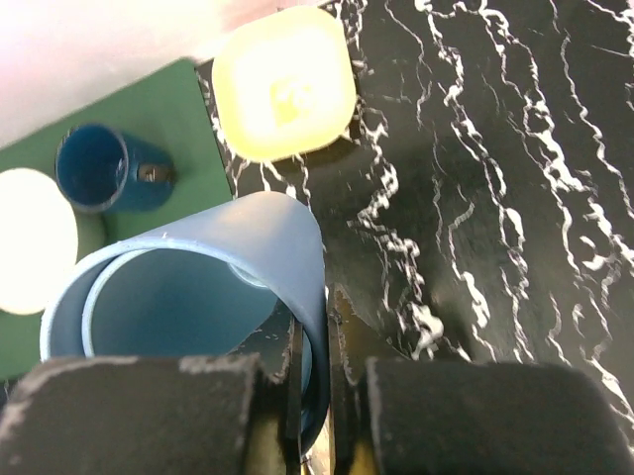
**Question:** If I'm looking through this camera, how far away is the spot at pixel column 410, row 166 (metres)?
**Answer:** That's 0.391 m.

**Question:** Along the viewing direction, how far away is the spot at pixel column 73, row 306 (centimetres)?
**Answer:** Depth: 11.9 cm.

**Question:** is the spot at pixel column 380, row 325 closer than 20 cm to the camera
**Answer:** No

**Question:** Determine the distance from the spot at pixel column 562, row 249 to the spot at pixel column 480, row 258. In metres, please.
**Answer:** It comes to 0.072 m.

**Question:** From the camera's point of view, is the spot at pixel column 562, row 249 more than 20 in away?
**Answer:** No

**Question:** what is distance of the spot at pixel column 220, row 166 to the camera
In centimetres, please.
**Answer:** The camera is 44.0 cm from the spot at pixel column 220, row 166.

